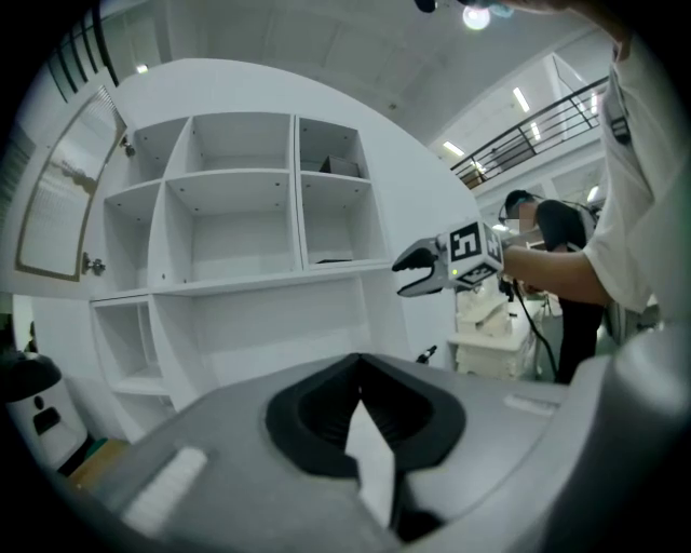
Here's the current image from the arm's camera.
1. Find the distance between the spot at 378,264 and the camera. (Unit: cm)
The spot at 378,264 sits about 54.4 cm away.
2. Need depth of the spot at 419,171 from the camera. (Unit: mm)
Depth: 1251 mm.
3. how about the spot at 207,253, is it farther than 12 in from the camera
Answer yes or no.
Yes.
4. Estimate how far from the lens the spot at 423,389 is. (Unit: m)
Estimated at 0.061 m.
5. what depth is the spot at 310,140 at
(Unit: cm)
It's about 64.9 cm away.
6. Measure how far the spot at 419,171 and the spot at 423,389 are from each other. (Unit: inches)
The distance is about 64.8 in.
